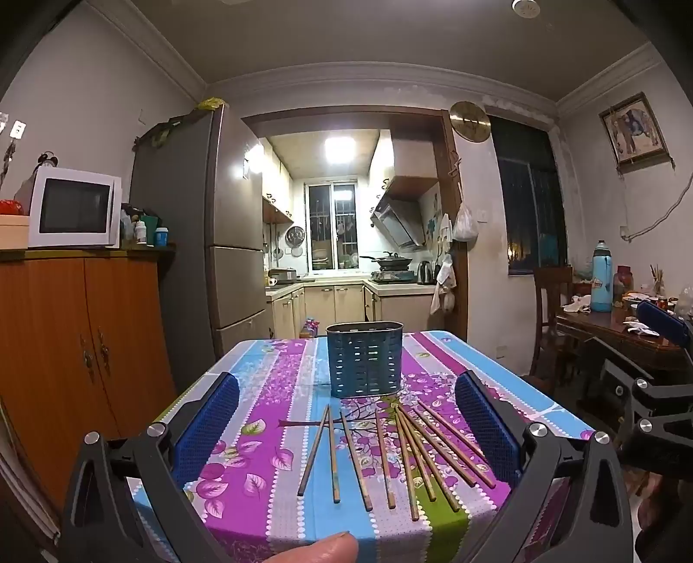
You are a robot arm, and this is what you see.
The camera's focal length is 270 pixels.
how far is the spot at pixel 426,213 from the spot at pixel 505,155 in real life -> about 939 millimeters
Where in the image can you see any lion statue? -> no lion statue in this image
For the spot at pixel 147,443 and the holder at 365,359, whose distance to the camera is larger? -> the holder at 365,359
